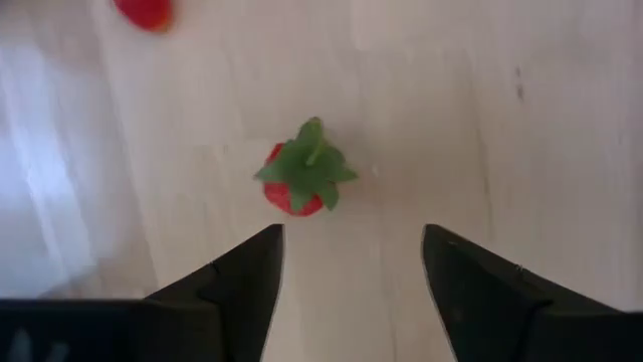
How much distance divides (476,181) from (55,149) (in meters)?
0.241

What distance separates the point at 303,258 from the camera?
0.531ft

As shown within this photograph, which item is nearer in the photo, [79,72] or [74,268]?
[79,72]

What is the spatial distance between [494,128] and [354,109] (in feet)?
0.185

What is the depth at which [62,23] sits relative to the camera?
181mm

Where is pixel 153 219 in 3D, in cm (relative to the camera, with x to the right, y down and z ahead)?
(-9.9, 2.0, 18.7)

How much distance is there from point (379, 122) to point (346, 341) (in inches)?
4.29

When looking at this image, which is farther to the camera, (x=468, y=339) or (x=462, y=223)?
(x=462, y=223)

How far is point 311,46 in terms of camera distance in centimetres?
14.1

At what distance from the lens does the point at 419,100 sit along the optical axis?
0.132m

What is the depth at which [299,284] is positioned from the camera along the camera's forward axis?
0.165 m

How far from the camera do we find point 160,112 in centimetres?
17.2

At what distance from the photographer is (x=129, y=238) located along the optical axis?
7.72 inches

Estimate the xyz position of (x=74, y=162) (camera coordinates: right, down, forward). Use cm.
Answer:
(-15.4, -1.4, 19.8)

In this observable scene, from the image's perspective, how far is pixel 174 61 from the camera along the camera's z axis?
6.44 inches

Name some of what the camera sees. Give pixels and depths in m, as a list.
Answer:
- green leafy cap (300, 176): 0.129 m

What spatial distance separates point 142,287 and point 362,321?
13.8 centimetres

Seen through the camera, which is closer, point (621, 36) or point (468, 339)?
point (468, 339)
